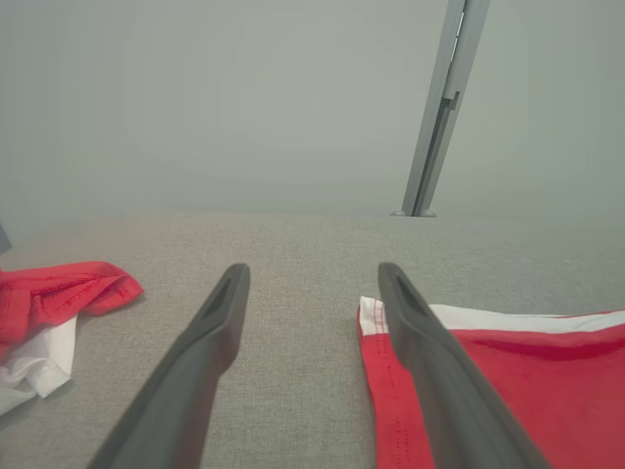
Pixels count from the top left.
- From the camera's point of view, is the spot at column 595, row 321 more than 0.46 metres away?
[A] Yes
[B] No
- [B]
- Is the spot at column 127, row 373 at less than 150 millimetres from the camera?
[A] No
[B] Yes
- [A]
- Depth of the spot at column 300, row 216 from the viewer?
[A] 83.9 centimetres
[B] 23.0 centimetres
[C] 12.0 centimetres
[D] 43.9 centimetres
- [D]
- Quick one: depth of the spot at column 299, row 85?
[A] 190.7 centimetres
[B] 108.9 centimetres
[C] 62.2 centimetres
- [C]
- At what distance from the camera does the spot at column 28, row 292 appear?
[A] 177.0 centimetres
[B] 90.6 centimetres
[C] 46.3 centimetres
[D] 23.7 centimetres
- [D]
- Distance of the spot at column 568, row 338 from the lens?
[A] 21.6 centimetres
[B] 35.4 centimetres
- [A]
